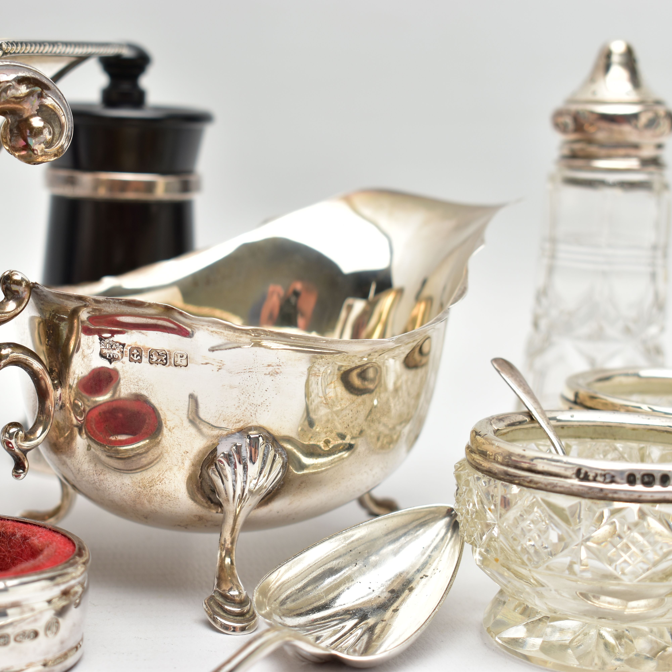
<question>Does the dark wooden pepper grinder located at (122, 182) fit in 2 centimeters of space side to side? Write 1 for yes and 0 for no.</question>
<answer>0</answer>
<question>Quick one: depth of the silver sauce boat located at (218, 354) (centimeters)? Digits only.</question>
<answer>35.8</answer>
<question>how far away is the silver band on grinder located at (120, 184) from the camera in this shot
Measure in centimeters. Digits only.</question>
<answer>50.4</answer>
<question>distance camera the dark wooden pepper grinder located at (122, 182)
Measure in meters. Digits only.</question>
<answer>0.504</answer>
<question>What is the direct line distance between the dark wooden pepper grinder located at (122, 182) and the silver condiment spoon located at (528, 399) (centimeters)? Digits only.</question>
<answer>18.0</answer>
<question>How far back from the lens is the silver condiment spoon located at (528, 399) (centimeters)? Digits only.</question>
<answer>36.7</answer>
